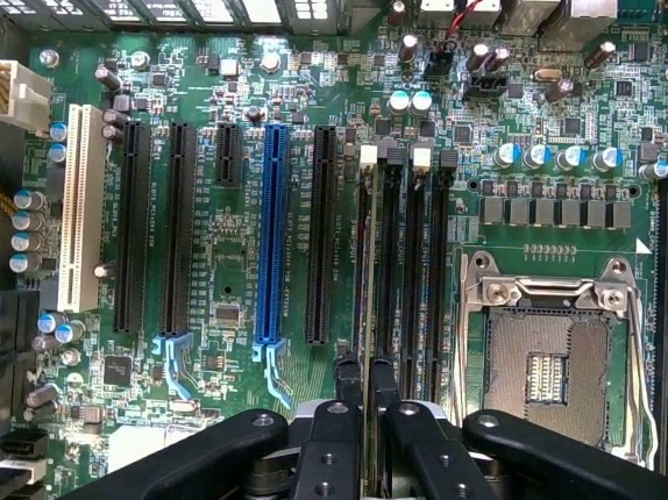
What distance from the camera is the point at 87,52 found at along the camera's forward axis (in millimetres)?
200

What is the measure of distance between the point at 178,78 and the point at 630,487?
20.5 cm

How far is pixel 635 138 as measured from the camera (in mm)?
192

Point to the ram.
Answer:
(367,265)

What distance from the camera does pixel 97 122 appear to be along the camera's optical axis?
0.618 ft

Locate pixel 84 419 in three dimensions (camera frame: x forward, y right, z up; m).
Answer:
(0.198, -0.110, -0.074)

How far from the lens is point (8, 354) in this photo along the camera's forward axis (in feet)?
0.596

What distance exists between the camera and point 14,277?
20.1 centimetres

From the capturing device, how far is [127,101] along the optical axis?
7.78 inches

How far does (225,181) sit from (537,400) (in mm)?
158

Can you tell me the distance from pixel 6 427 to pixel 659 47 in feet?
1.061

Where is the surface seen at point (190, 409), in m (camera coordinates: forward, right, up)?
(0.196, -0.062, -0.069)

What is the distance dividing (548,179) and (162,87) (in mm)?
171

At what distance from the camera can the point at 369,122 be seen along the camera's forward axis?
0.196 meters

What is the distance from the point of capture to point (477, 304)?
0.625 ft
